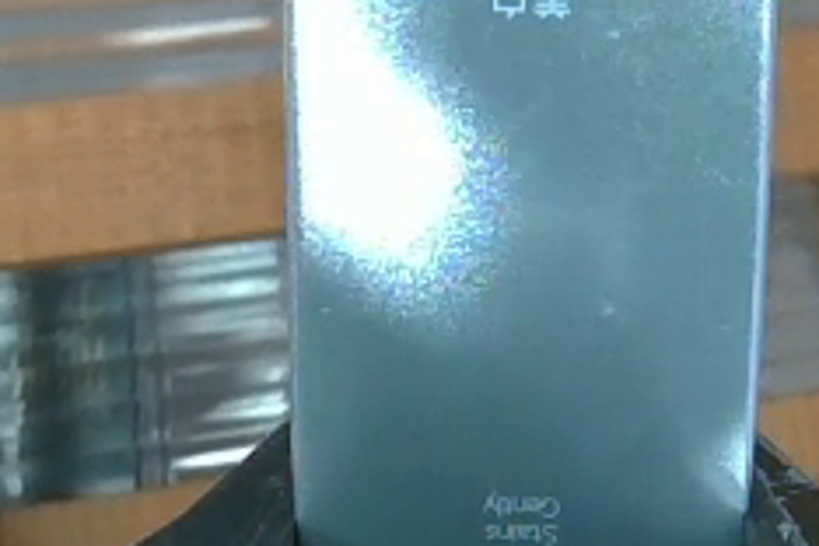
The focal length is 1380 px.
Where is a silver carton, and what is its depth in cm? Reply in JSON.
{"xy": [540, 99], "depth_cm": 10.5}
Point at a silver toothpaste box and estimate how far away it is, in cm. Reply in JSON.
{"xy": [530, 33], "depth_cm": 10.5}
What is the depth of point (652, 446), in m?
0.108
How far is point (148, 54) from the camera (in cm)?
17.8
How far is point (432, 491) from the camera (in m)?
0.108
